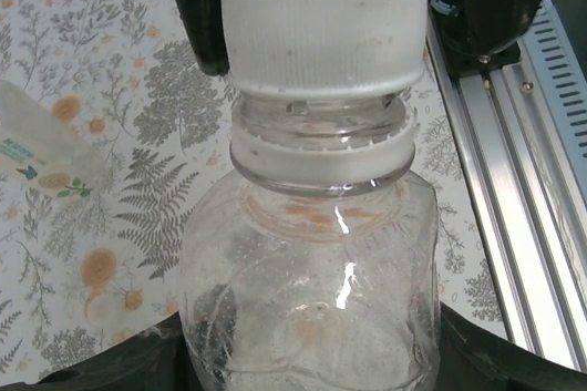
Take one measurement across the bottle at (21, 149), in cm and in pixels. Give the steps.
Actual size ~ 6.8 cm
Opposite edges: (8, 174), (44, 110)
Apparent size = sqrt((44 - 8)**2 + (174 - 110)**2) = 73 px
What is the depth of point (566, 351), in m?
0.339
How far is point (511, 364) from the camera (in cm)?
8.1
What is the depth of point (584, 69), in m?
0.412
